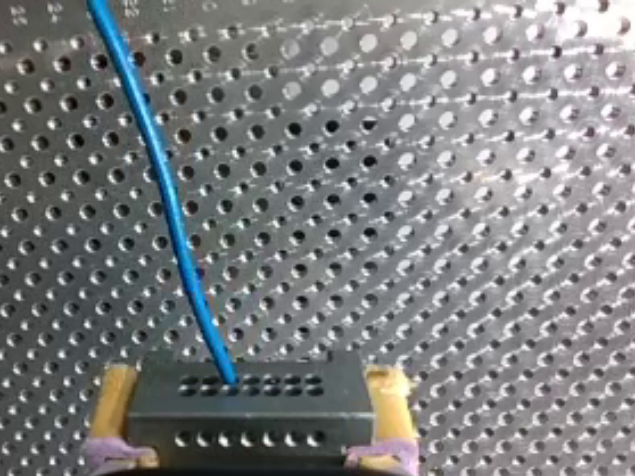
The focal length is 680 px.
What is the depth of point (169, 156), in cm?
38.0
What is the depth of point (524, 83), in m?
0.348
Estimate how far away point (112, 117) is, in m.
0.373
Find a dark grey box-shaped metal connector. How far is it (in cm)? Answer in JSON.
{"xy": [285, 417], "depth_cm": 11.2}
